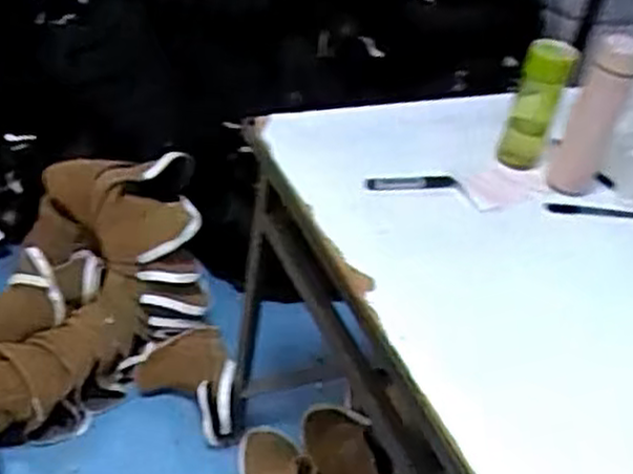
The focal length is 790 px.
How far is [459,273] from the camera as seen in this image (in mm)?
1321

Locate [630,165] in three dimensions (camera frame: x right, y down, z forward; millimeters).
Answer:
(495, -113, 1285)

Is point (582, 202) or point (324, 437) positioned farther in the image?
point (324, 437)

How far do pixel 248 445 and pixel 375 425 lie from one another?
0.280 m

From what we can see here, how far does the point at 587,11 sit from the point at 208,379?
1421mm

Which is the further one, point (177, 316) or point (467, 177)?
point (177, 316)

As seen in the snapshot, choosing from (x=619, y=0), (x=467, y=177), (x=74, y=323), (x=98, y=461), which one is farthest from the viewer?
(x=619, y=0)

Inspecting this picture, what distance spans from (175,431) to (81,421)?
0.700ft

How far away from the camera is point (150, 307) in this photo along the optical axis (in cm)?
182.1

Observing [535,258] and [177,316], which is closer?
[535,258]

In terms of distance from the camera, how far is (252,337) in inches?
79.72

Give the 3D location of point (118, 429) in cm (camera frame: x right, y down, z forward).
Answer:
(-44.0, 42.8, 172.9)

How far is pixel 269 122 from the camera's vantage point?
53.90 inches

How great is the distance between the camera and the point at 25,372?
166.4 centimetres

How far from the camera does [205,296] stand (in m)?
1.808

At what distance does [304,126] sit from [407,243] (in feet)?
0.868

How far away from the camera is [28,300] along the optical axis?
1.729 metres

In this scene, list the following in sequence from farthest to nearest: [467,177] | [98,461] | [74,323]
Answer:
[74,323], [98,461], [467,177]

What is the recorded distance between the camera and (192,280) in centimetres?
179.9

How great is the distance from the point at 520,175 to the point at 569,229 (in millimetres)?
119

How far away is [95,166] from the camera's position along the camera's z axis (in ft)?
6.494

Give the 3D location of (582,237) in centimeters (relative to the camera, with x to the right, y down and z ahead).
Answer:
(42.3, 0.1, 129.0)

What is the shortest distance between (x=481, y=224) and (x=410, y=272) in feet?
0.453
